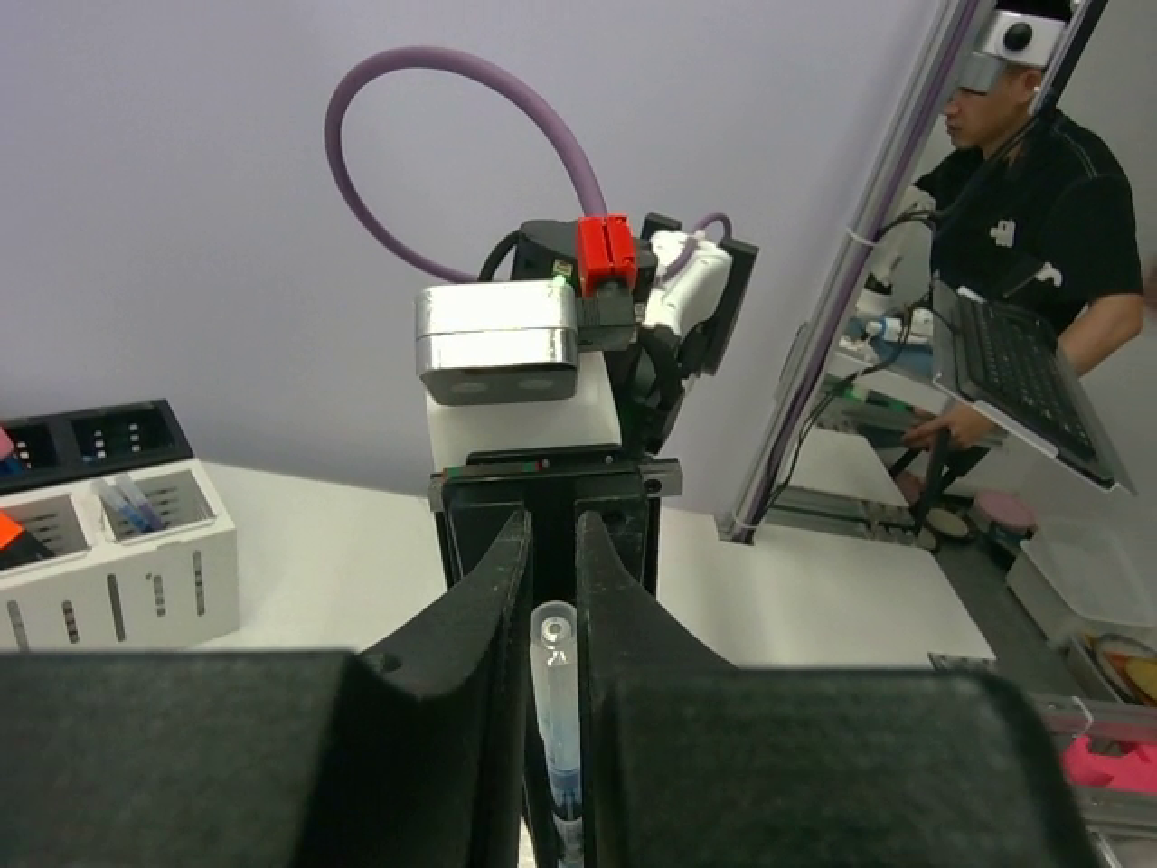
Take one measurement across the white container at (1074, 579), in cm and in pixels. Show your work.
True span: about 43.6 cm
Edges: (1039, 530), (1114, 632)
Apparent span = sqrt((1114 - 1039)^2 + (632 - 530)^2) = 127 px
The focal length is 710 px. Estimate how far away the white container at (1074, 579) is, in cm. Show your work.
Distance from the camera = focal length * true span / apparent span = 710 * 43.6 / 127 = 243.7 cm
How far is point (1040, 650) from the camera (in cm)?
224.2
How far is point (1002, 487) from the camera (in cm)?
290.0
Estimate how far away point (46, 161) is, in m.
0.72
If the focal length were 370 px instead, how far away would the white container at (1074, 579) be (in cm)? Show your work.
Distance from the camera = focal length * true span / apparent span = 370 * 43.6 / 127 = 127.0 cm
